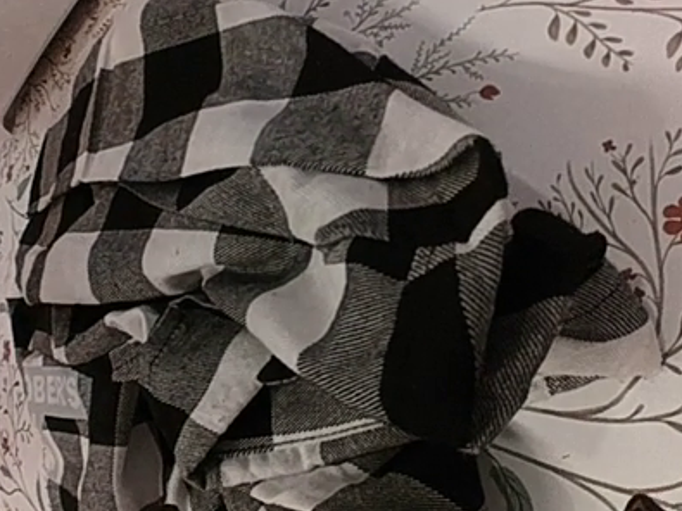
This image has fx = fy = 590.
I want to know how far the point at 584,485 is from the camera. I need it in inches.
Answer:
6.0
I want to know how far the point at 163,254 is from the camera. I need it in inches.
Answer:
7.6
I want to know how far the point at 325,132 is from the camera. I need it in inches.
Answer:
6.6
I want to know how far the point at 627,354 is from the camera. I need it in inches.
Answer:
5.5
I want to know how far the point at 534,132 is from the camera. I need it in inches.
Answer:
7.1
I want to know how far the point at 606,328 is from the camera. I need it in inches.
Answer:
5.2
